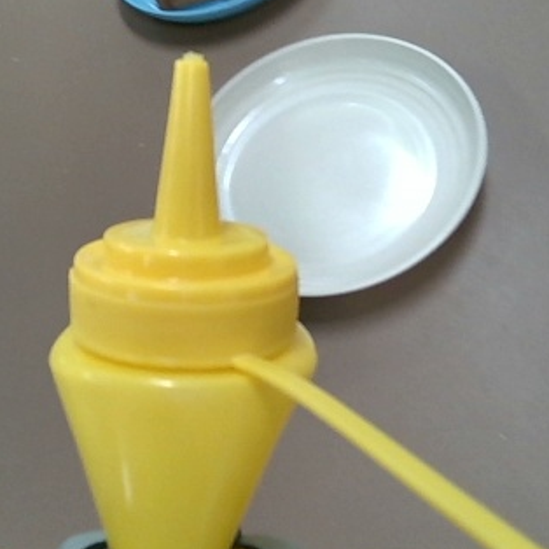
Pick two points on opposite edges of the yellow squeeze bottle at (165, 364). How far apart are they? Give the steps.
Real size: about 3.9 cm
Opposite edges: (70, 326), (288, 415)
Size in the image = sqrt((288 - 70)^2 + (415 - 326)^2) = 235 px
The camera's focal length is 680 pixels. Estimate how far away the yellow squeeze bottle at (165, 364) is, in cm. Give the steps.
Distance from the camera = focal length * real size / size in the image = 680 * 3.9 / 235 = 11.3 cm
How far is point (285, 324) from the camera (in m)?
0.112
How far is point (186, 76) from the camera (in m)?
0.113
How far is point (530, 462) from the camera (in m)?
0.345
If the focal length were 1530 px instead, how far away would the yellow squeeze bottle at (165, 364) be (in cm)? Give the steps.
Distance from the camera = focal length * real size / size in the image = 1530 * 3.9 / 235 = 25.4 cm
